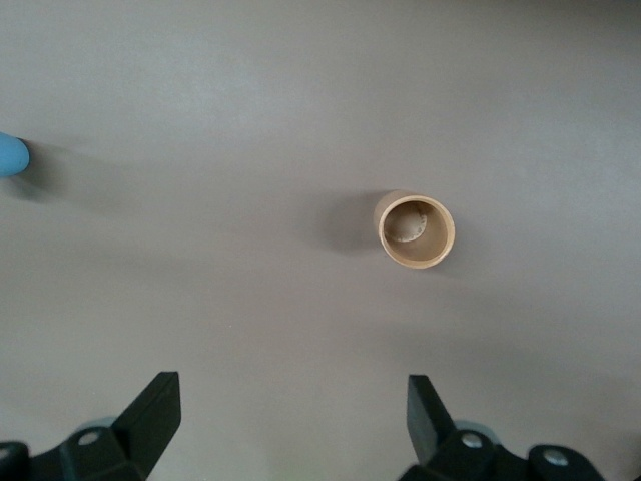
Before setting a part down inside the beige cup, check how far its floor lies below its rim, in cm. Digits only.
11.8

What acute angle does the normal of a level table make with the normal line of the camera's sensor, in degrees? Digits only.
12

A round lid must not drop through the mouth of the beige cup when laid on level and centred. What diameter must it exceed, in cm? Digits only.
7.5

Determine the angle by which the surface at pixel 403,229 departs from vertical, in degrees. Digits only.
87

